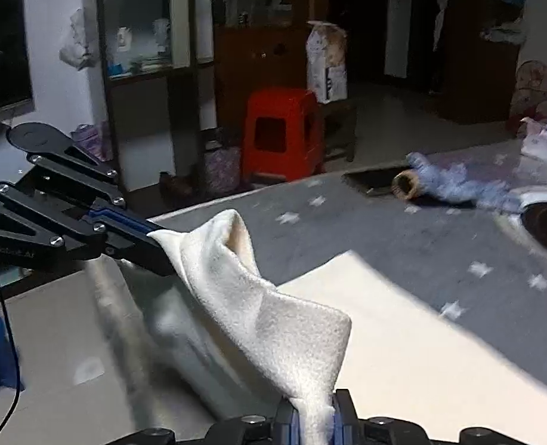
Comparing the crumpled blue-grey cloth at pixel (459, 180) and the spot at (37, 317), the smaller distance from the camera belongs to the crumpled blue-grey cloth at pixel (459, 180).
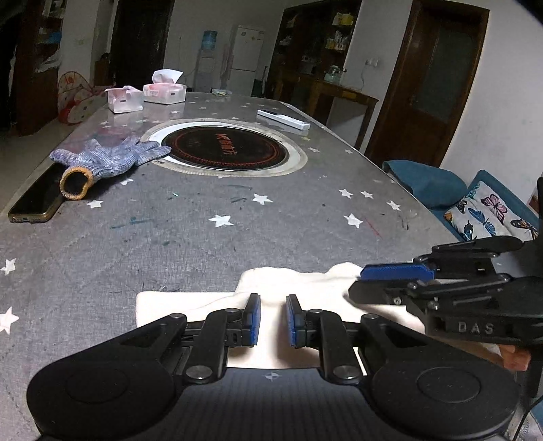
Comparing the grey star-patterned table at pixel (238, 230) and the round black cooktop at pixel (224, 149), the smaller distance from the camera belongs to the grey star-patterned table.
